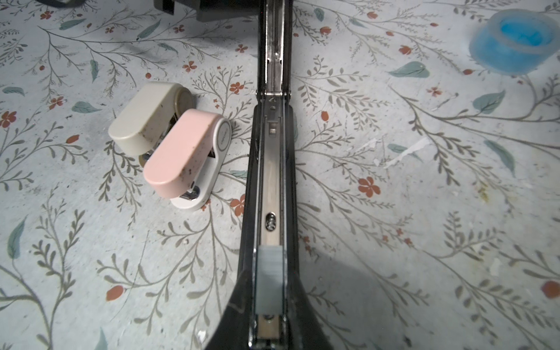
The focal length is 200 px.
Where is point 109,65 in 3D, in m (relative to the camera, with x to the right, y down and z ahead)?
(-0.169, -0.104, 0.208)

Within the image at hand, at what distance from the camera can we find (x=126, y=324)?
11.5cm

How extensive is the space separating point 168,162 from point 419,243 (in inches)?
6.09

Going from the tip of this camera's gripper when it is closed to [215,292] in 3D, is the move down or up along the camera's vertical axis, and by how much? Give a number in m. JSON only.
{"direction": "down", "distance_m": 0.018}

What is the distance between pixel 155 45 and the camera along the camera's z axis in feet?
0.704

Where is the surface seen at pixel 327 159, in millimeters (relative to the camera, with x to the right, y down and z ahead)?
(43, -7, 146)

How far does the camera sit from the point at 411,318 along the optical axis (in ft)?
0.347

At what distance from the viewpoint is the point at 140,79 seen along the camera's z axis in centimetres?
19.6

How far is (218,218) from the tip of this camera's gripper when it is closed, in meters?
0.057

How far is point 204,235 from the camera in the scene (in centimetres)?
13.1

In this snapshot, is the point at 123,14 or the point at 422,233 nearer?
the point at 422,233

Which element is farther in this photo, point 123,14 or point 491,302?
point 123,14

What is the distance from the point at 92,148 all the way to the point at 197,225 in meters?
0.120

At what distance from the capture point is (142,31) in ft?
0.743

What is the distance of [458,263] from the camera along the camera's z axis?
0.113m

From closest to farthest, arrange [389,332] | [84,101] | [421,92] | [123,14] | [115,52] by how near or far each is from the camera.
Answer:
[389,332] → [421,92] → [84,101] → [115,52] → [123,14]

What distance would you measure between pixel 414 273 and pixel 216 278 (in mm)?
117

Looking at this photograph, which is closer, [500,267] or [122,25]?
[500,267]

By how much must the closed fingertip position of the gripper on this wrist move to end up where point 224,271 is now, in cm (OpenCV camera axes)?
(-2.7, 0.9, 2.7)

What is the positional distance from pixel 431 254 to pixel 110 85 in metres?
0.294

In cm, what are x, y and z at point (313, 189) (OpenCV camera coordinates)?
(3.1, 1.2, 13.8)

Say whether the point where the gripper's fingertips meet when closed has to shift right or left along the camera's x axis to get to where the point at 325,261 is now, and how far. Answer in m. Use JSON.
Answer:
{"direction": "right", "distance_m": 0.035}

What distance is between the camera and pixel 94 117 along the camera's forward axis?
0.181 m

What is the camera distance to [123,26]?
234 mm

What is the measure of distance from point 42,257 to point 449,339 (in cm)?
25.2

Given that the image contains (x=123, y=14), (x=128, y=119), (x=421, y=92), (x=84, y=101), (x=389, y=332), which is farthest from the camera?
(x=123, y=14)

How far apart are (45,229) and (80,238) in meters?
0.030
